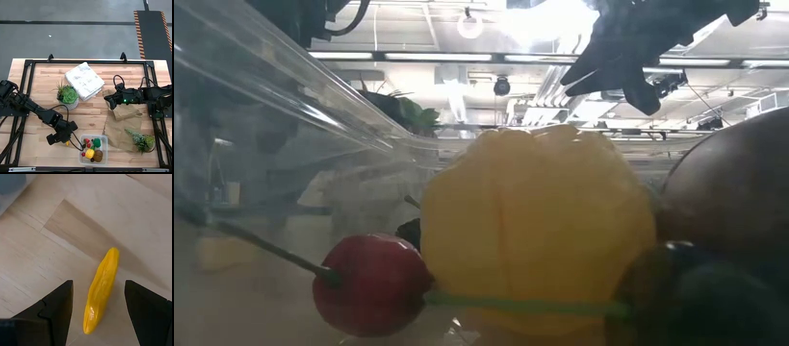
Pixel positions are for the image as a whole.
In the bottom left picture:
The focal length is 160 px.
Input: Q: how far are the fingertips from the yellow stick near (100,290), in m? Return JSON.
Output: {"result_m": 0.003}
